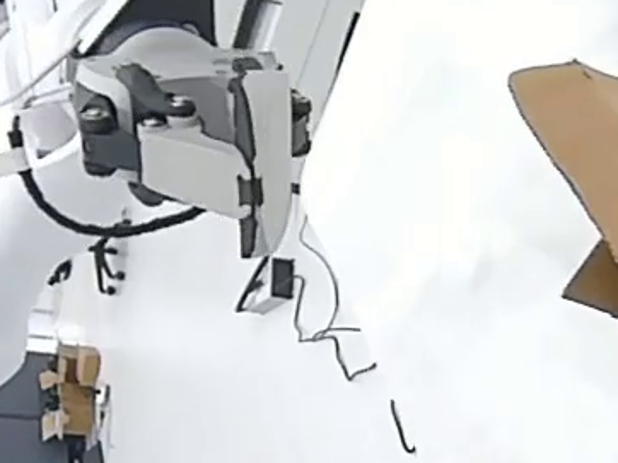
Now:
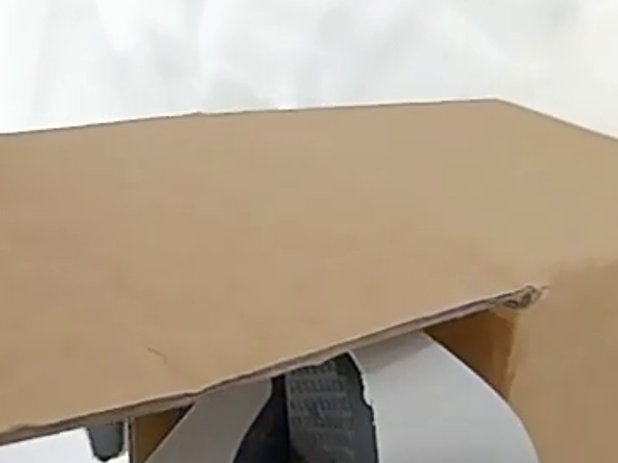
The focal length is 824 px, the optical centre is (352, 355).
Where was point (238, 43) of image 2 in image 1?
out of view
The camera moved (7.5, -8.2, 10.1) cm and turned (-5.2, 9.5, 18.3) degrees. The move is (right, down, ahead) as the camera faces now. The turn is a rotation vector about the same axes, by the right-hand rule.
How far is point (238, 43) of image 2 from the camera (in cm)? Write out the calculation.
In image 1: out of view, so can't triangulate
Estimated depth: about 28.3 cm
